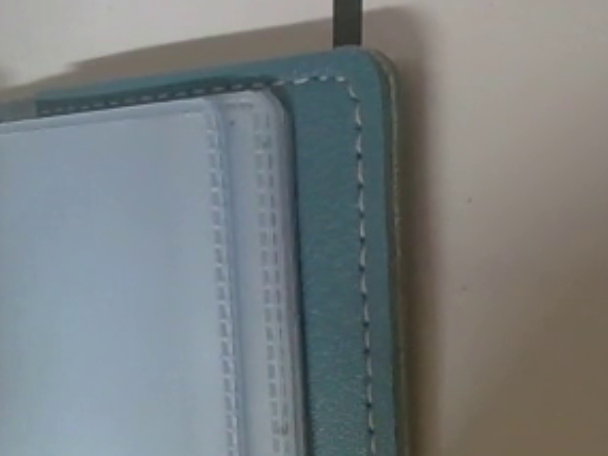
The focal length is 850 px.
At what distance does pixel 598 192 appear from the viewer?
7.9 centimetres

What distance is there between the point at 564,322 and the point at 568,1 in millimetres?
31

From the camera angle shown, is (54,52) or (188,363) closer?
(188,363)

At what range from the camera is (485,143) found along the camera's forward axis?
0.281 feet

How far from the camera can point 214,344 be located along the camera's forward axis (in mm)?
98

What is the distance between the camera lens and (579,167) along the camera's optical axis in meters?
0.080

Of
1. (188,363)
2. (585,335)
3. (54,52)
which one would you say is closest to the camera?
(585,335)

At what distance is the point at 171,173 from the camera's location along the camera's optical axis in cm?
10.1

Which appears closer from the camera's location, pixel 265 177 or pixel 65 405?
pixel 265 177

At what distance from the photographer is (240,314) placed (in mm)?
96

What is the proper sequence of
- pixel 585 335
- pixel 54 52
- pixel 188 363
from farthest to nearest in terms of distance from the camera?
pixel 54 52 → pixel 188 363 → pixel 585 335

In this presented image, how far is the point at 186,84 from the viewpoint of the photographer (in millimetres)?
105

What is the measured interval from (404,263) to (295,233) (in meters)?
0.012

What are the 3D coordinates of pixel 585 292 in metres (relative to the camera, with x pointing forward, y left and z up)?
(0.080, -0.027, -0.006)

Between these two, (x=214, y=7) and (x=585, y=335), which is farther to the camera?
(x=214, y=7)

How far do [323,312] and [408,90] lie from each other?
0.084 feet

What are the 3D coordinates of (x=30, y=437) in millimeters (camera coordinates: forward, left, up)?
(121, 39, -30)

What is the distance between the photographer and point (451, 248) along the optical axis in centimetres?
8.8

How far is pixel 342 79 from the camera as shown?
0.090m

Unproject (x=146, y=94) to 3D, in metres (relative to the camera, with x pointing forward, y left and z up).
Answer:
(0.109, 0.020, 0.017)

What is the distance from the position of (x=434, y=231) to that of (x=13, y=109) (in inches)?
2.69

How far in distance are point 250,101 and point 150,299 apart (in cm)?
2.8
